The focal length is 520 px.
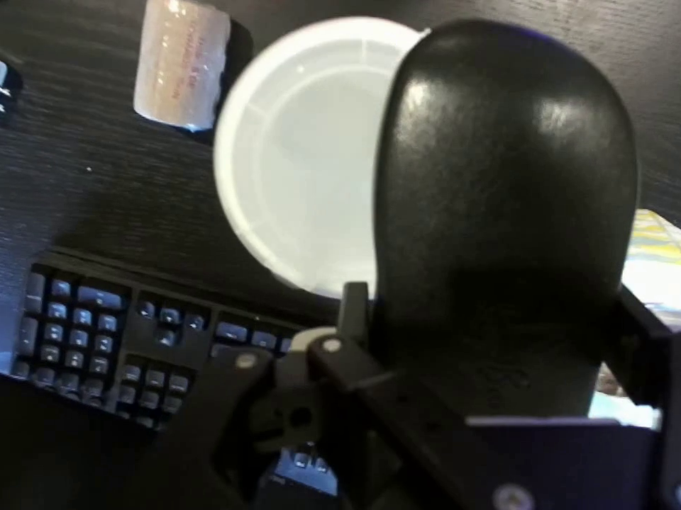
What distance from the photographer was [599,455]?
0.277 ft

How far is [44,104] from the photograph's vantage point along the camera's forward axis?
40.3 centimetres

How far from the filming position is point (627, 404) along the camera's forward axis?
0.31m

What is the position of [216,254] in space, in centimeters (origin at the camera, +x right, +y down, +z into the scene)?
(-10.0, 0.0, 43.7)

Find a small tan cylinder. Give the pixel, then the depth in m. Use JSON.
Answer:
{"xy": [182, 64], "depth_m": 0.343}

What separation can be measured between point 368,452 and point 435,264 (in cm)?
5.2

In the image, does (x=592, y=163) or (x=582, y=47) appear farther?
(x=582, y=47)

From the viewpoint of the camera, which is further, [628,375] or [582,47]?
[582,47]

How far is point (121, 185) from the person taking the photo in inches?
16.60

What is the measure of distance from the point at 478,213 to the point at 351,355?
0.05m

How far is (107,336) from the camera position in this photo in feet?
1.42

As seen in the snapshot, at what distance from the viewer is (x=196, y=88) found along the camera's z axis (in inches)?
13.87

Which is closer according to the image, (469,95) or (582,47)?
(469,95)

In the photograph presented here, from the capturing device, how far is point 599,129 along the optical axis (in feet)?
0.40

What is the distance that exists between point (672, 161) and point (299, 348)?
0.38 metres

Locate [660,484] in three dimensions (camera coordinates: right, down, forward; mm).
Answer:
(45, 32, 69)

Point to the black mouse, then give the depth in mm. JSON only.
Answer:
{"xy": [505, 163], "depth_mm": 125}

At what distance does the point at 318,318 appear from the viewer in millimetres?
450

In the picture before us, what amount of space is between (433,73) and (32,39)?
1.216 ft
